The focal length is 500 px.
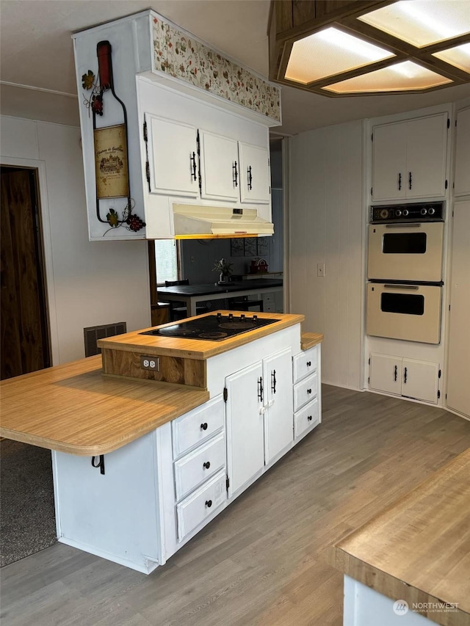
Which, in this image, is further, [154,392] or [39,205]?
[39,205]

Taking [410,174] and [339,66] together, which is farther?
[410,174]

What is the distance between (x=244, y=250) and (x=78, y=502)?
7.51 meters

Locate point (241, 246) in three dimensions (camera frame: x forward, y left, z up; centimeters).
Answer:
(950, -13, 127)

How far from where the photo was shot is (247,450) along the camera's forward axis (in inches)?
112

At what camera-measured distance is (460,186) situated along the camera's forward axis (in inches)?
152

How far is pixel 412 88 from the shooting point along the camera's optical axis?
2469 mm

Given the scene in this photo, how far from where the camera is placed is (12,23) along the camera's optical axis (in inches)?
88.0

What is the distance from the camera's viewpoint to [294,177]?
496 cm

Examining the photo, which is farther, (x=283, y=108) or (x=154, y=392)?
(x=283, y=108)

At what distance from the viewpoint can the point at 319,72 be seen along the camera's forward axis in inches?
82.4

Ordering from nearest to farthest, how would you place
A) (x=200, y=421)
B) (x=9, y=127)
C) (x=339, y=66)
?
(x=339, y=66)
(x=200, y=421)
(x=9, y=127)

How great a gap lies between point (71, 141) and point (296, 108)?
1911 mm

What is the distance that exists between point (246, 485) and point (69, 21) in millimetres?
2526

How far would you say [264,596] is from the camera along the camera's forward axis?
206 centimetres

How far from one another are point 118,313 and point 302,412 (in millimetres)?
2096

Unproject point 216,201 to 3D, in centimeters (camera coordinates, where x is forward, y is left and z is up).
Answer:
(314, 12, 70)

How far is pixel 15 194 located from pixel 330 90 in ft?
9.87

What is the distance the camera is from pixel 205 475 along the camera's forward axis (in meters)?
2.47

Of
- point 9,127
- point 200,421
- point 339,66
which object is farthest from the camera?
point 9,127

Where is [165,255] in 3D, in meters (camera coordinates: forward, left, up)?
(8.16, 1.13, 0.94)

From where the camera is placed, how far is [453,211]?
3.96 metres

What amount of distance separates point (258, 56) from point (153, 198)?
104cm
